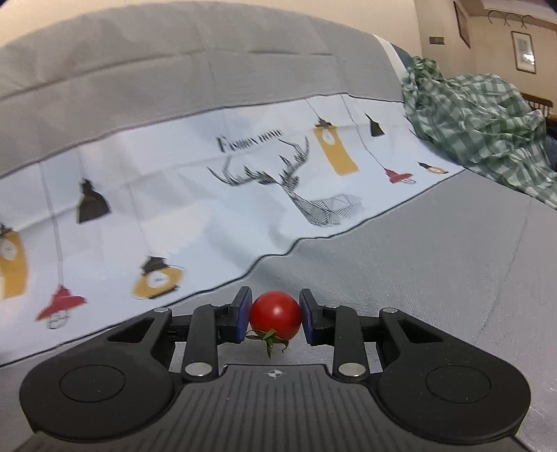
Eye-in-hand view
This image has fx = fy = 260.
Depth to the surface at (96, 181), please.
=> 0.322 metres.
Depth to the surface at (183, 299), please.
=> 0.234 metres.
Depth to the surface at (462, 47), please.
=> 1.509 metres.
